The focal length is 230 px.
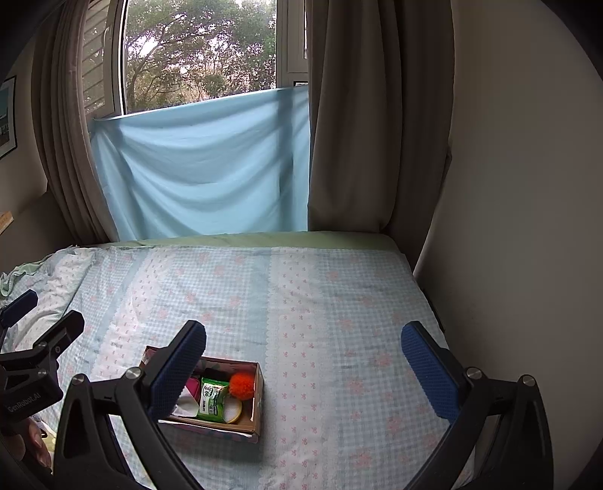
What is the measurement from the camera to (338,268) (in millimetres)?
843

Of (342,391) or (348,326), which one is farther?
(348,326)

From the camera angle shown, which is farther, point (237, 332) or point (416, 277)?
point (416, 277)

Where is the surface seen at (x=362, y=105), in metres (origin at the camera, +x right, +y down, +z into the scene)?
(0.207, -0.531, 0.655)

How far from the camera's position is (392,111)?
67.0cm

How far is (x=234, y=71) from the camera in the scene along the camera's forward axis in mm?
751

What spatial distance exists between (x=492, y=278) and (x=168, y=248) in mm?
1271

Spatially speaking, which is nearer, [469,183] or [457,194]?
[469,183]

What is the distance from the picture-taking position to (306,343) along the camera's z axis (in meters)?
0.621

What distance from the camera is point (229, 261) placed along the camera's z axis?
86.6 centimetres

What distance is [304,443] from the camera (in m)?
0.404

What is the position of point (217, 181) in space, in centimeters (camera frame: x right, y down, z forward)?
(-42.8, -38.8, 106.2)

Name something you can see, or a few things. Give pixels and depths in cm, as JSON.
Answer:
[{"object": "box", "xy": [256, 400], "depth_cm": 41.4}]

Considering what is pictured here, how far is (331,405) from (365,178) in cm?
78.0

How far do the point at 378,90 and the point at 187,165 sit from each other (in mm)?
929

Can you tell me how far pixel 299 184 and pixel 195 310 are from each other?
2.498 feet

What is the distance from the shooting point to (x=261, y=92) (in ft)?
2.664

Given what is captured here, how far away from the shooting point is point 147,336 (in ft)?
1.955
